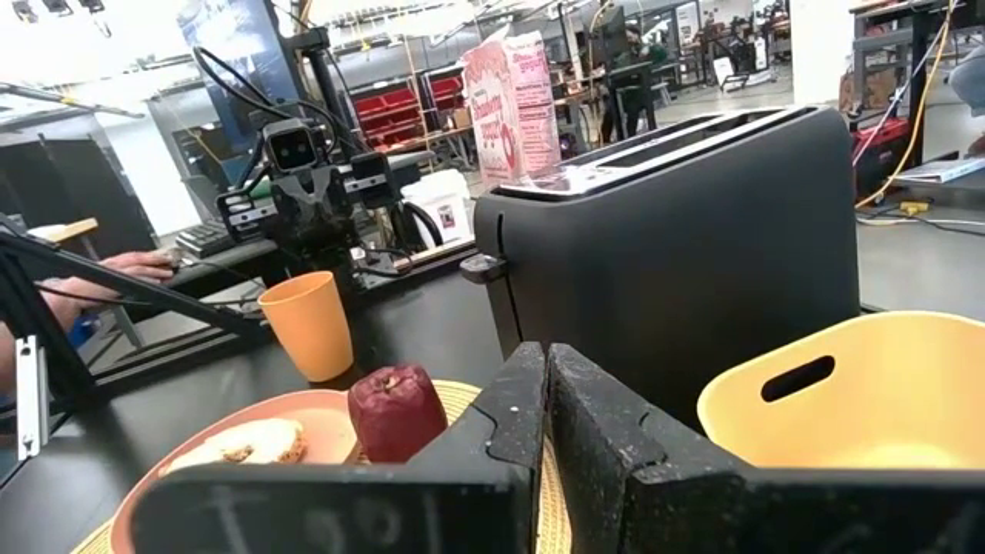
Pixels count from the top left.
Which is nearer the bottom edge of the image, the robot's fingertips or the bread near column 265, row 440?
the bread near column 265, row 440
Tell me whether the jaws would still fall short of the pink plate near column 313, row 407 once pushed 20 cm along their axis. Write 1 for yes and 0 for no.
1
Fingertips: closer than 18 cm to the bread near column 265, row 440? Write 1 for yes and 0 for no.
0
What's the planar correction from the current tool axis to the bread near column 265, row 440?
left: 20.5 cm / down: 21.4 cm
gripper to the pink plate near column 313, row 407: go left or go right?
left
